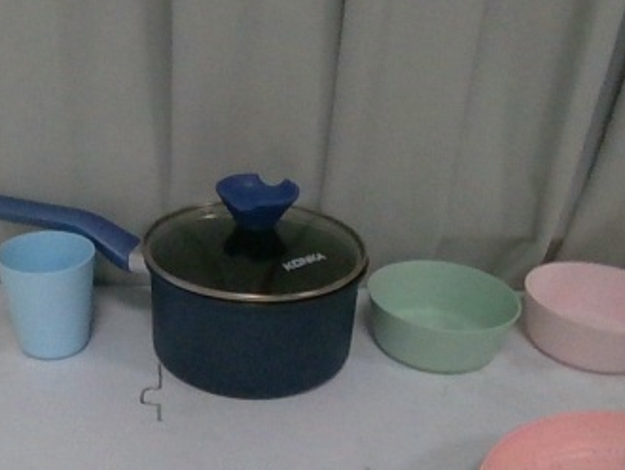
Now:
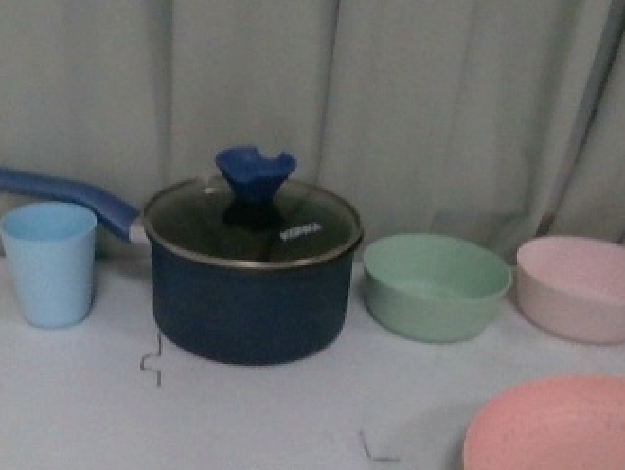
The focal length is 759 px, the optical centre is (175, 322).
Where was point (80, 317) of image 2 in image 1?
[78, 348]
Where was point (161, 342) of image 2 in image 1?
[162, 374]
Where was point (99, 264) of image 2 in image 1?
[98, 293]
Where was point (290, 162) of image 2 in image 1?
[293, 189]
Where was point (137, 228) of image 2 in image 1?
[136, 257]
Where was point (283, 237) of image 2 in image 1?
[286, 267]
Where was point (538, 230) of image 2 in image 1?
[546, 256]
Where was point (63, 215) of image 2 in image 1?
[60, 244]
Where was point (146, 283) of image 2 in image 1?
[146, 312]
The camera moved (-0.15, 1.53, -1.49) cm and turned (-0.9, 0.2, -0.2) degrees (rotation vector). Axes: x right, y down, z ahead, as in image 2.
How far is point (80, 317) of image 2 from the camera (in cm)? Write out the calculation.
In image 1: (78, 348)
Lens distortion: small
Without the rotation = (78, 348) rotated by (0.9, -0.2, 0.2) degrees = (75, 336)
Shift in y = 336 − 317 = 19 px
Pixels from centre = 336 − 322 = 14 px
Depth = (focal length × move down − pixels from centre × move ahead) ÷ shift = (759 × 1.53 − 14 × (-1.49)) ÷ 19 = (1161.27 − (-20.86)) ÷ 19 = 1182.13 ÷ 19 = 62.2 cm
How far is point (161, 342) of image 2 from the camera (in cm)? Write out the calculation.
In image 1: (162, 374)
Lens distortion: small
Without the rotation = (162, 374) rotated by (0.9, -0.2, 0.2) degrees = (159, 362)
Shift in y = 362 − 342 = 20 px
Pixels from centre = 362 − 322 = 40 px
Depth = (focal length × move down − pixels from centre × move ahead) ÷ shift = (759 × 1.53 − 40 × (-1.49)) ÷ 20 = (1161.27 − (-59.6)) ÷ 20 = 1220.87 ÷ 20 = 61.0 cm
